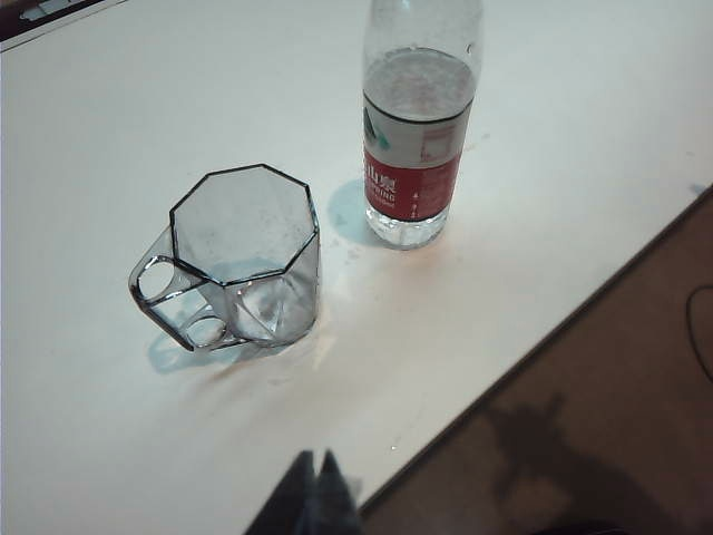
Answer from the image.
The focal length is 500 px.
The gripper's maximum opening is 20 centimeters. Is the grey faceted mug at (236, 255) too wide to go between the fingers? True or false? -> False
Seen from the wrist camera, is moving the grey faceted mug at (236, 255) toward the bottle at (421, 44) a move to the right or to the left? -> Right
Answer up or down. In the frame, which way is the grey faceted mug at (236, 255) from the bottle at (421, 44)? -> Down
